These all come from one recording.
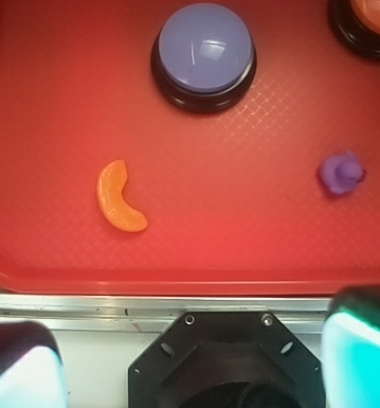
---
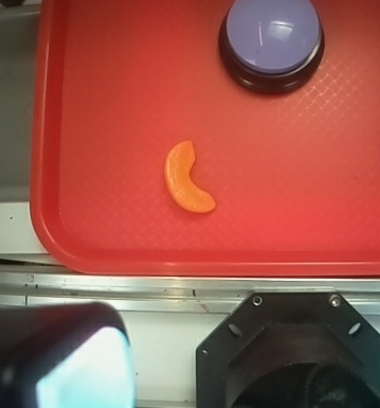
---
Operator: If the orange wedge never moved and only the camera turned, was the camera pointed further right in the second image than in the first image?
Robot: no
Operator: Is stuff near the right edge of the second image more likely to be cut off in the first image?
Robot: no
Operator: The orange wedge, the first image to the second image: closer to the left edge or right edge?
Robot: right edge
